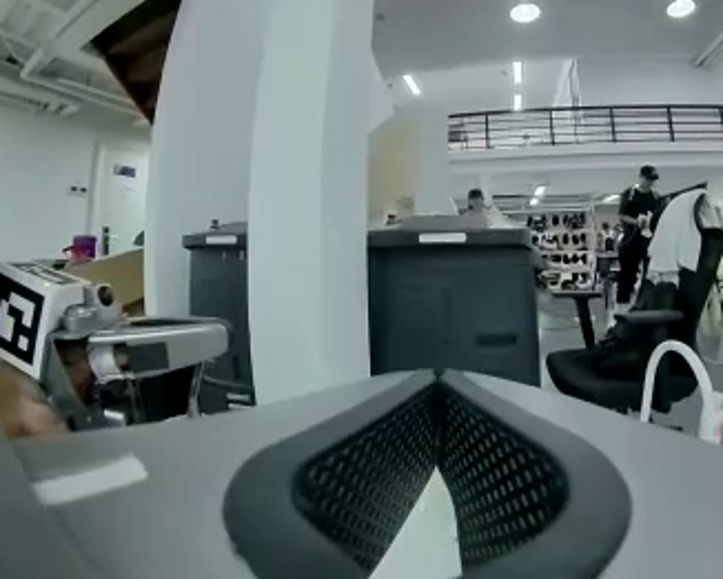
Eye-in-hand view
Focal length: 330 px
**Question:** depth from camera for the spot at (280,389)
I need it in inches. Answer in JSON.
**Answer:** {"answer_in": 33.4}

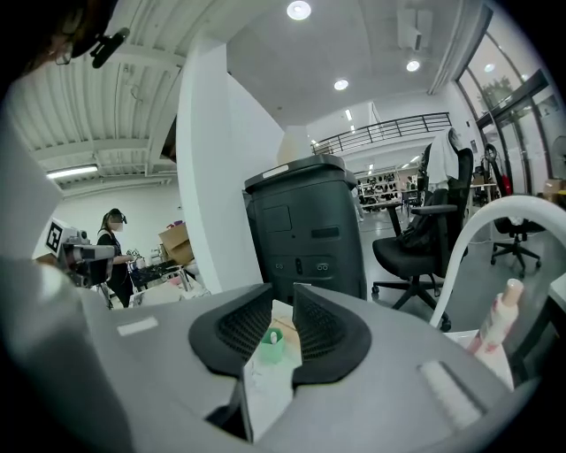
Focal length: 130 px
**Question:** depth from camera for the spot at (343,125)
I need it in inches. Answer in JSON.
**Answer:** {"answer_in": 186.9}

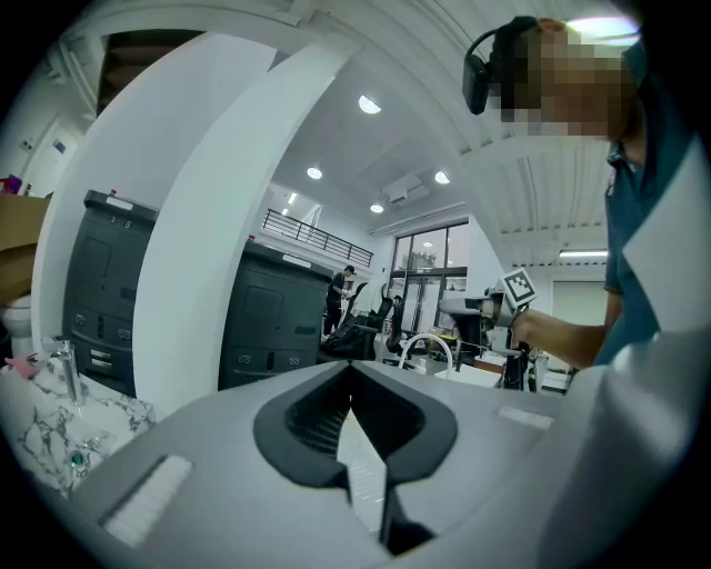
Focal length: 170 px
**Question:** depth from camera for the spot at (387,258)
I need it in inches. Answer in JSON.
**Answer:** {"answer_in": 275.3}

